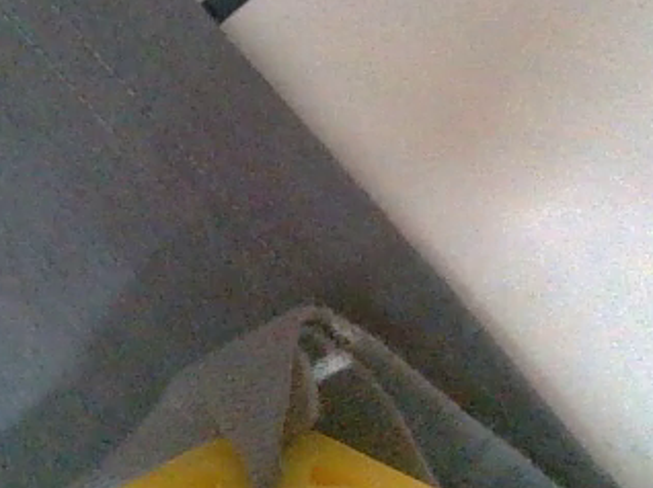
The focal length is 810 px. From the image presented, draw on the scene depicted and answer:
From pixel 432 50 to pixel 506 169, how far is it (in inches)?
0.75

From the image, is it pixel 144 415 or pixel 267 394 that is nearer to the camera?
pixel 267 394

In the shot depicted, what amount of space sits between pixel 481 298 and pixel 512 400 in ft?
0.052

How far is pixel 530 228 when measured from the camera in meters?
0.115

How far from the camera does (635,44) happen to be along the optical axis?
108 mm

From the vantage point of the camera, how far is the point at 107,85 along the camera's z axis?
4.36 inches

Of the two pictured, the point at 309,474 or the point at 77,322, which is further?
the point at 77,322

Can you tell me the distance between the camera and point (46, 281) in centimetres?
11.9

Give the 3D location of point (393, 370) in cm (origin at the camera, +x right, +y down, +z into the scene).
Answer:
(0.9, 1.7, 11.3)

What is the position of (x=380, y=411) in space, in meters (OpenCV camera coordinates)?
(0.007, 0.022, 0.111)

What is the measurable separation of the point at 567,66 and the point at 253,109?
0.138 feet

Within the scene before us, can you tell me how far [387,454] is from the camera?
4.34 inches

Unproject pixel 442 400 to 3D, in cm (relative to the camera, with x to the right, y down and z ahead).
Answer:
(1.6, 2.1, 11.5)

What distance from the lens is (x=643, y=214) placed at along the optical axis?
11.4 cm

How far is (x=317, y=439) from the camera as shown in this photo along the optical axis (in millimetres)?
91

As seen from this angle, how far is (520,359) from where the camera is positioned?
120 millimetres

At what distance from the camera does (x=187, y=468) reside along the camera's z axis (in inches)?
3.26

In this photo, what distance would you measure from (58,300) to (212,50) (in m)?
0.044

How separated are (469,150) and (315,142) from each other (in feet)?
0.069

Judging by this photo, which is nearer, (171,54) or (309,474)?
(309,474)

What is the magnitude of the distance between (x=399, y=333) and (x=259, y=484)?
0.144 ft
